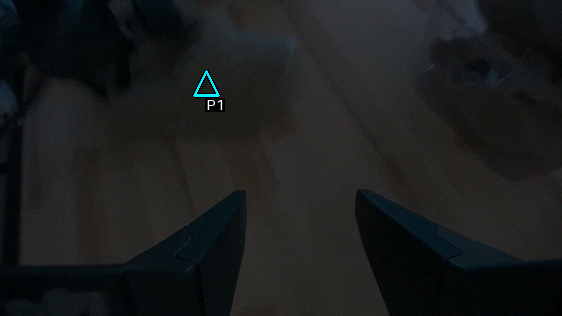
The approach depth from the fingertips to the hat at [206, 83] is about 21.7 cm.
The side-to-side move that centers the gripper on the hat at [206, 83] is 8.8 cm to the left.
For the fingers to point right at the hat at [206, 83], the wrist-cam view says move up.
